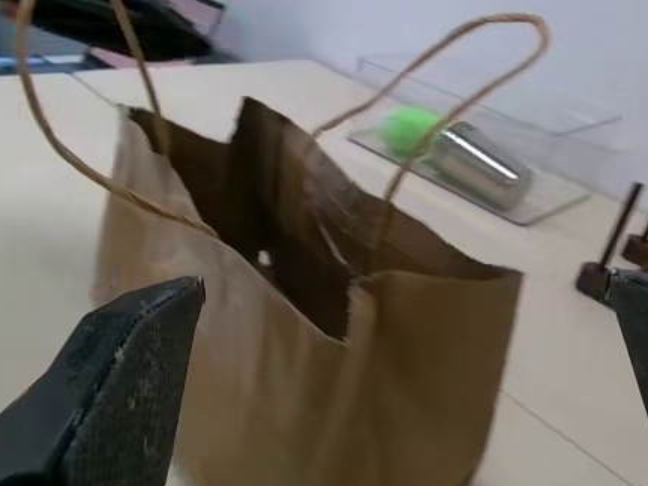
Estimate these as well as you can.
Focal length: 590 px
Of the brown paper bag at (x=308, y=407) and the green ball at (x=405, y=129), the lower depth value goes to the brown paper bag.
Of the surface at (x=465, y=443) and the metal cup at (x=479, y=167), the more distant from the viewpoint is the metal cup at (x=479, y=167).
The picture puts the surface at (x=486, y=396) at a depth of twenty-three centimetres.
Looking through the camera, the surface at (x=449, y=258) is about twenty-two centimetres away.
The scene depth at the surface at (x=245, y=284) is nineteen centimetres.
